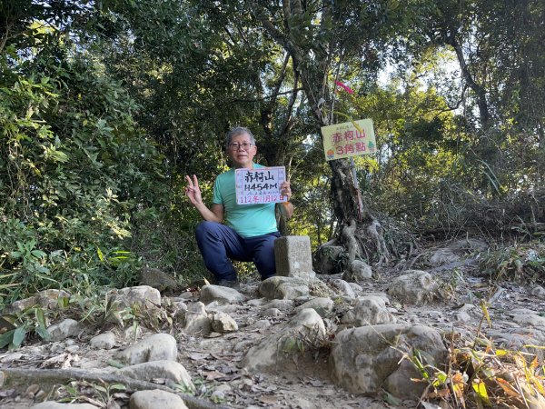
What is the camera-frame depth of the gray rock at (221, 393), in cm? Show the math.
Opposite edges: (212, 392), (231, 392)
Actual size across the view ≈ 7.2 cm
Size in pixels = 231 - 212 = 19 px
Focal length ≈ 430 px
Distance = focal length × actual size / size in pixels = 430 × 7.2 / 19 = 162.9 cm
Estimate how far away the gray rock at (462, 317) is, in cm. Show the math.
Opposite edges: (454, 316), (470, 317)
Actual size across the view ≈ 8.9 cm
Size in pixels = √((470 - 454)² + (317 - 316)²) = 16 px
Distance = focal length × actual size / size in pixels = 430 × 8.9 / 16 = 239.2 cm
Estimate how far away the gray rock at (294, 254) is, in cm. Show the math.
Opposite edges: (293, 235), (293, 277)
Actual size across the view ≈ 31.8 cm
Size in pixels = 277 - 235 = 42 px
Distance = focal length × actual size / size in pixels = 430 × 31.8 / 42 = 325.6 cm
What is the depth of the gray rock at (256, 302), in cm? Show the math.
Opposite edges: (246, 304), (267, 301)
Actual size across the view ≈ 13.6 cm
Size in pixels = √((267 - 246)² + (304 - 301)²) = 21 px
Distance = focal length × actual size / size in pixels = 430 × 13.6 / 21 = 278.5 cm
